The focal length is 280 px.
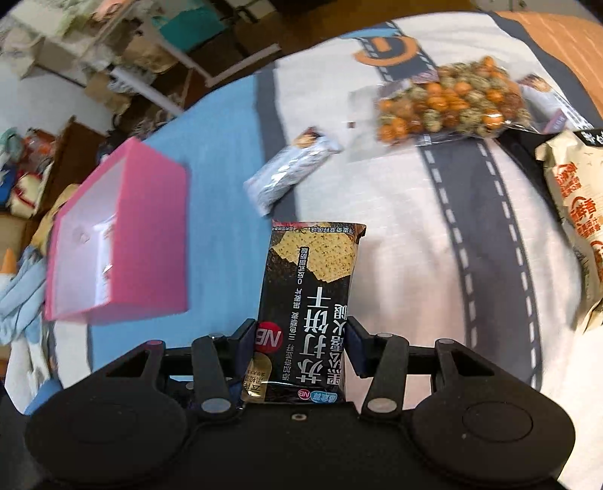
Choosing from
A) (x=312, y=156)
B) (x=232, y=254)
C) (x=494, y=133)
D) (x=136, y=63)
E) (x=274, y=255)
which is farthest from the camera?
(x=136, y=63)

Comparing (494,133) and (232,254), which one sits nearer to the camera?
(494,133)

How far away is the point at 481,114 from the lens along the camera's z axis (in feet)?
0.494

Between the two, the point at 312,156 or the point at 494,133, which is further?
the point at 312,156

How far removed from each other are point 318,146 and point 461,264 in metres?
0.154

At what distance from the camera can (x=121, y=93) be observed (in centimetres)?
115.0

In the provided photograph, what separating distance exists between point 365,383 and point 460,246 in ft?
0.392

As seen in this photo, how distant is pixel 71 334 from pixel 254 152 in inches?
24.32

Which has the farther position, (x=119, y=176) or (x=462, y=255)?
(x=119, y=176)

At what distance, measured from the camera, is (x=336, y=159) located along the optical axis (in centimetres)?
23.9

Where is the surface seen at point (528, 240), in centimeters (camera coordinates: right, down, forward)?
(16.0, -1.5, 14.6)

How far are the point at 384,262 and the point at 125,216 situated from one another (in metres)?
0.251

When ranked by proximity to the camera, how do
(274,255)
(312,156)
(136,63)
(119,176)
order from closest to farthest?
(274,255) < (312,156) < (119,176) < (136,63)

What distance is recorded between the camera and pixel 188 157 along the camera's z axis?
0.355 meters

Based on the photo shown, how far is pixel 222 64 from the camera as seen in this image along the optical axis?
1.082 meters

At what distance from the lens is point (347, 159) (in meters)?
0.234

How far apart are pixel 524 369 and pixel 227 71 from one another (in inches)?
52.86

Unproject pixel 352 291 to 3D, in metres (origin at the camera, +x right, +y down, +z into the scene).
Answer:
(0.042, 0.023, 0.210)

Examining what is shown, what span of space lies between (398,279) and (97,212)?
19.31 inches

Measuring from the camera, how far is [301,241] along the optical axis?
0.140 meters

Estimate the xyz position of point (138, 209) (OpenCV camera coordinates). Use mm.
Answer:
(-173, -56, 265)

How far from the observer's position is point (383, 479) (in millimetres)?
36

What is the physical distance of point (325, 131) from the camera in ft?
0.824
